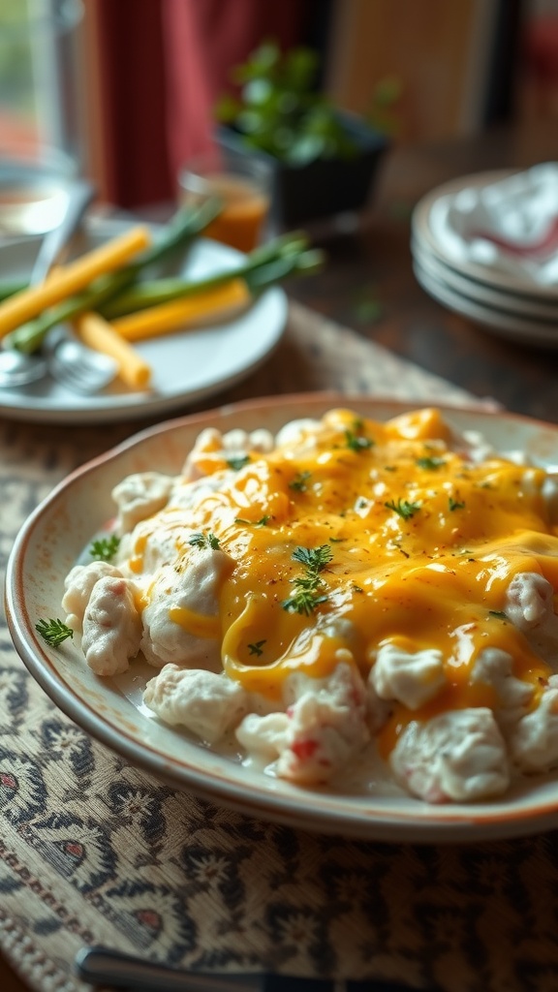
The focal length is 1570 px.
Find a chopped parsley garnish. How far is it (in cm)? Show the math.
Position in the image: (309, 580)
Endpoints: (300, 612), (321, 544)
Size in the image = sqrt((321 - 300)^2 + (612 - 544)^2) = 71 px
Real size: about 3.1 cm
Depth = focal length * real size / size in the image = 1570 * 3.1 / 71 = 68.5 cm
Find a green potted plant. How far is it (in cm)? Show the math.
Position in the image: (299, 135)
Endpoints: (243, 64), (355, 208)
Size in the image = sqrt((355 - 243)^2 + (208 - 64)^2) = 182 px
Real size: about 13.5 cm
Depth = focal length * real size / size in the image = 1570 * 13.5 / 182 = 116.5 cm
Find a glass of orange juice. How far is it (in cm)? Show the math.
Position in the image: (232, 194)
Endpoints: (201, 155), (263, 239)
Size in the image = sqrt((263 - 201)^2 + (239 - 155)^2) = 104 px
Real size: about 7.5 cm
Depth = focal length * real size / size in the image = 1570 * 7.5 / 104 = 113.2 cm
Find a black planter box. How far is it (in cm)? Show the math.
Position in the image: (318, 177)
Endpoints: (225, 152), (375, 171)
Size in the image = sqrt((375 - 225)^2 + (171 - 152)^2) = 151 px
Real size: about 11.2 cm
Depth = focal length * real size / size in the image = 1570 * 11.2 / 151 = 116.5 cm
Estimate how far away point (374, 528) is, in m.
0.739
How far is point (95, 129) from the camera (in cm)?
152.1
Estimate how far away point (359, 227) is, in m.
1.197
